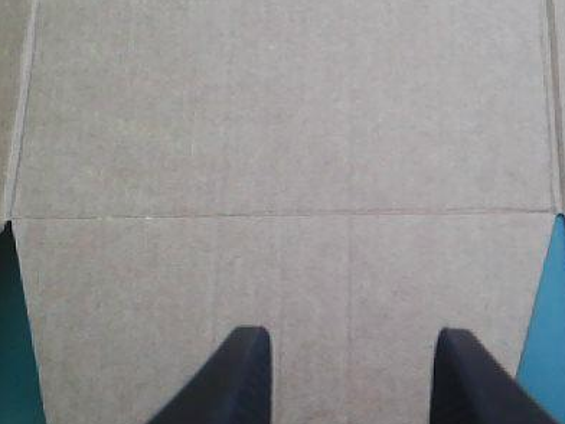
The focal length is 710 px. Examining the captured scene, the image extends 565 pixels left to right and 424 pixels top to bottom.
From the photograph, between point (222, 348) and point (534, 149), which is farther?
point (534, 149)

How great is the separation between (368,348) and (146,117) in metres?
0.111

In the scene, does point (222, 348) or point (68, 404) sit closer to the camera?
point (222, 348)

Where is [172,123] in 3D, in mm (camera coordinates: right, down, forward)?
(-38, -31, 252)

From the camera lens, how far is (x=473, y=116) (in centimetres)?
23.1

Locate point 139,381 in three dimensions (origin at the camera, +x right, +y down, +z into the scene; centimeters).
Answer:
(-4.4, 5.2, 22.8)

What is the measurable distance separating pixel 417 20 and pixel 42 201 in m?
0.143

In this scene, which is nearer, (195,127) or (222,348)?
(222,348)

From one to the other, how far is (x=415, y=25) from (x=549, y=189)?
7.4cm

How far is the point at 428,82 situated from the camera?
0.237 meters

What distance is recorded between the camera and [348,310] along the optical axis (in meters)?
0.222

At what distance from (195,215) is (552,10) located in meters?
0.140

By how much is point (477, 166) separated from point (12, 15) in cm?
18.2

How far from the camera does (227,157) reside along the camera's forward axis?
0.244 meters

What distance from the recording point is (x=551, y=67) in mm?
230

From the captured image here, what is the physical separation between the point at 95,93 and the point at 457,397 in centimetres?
19.8

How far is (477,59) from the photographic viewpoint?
236 mm

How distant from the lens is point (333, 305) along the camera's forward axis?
0.223 m

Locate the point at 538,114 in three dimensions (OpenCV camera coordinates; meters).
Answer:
(0.084, -0.032, 0.227)

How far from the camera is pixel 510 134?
8.93 inches

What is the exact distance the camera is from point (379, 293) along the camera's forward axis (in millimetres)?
221
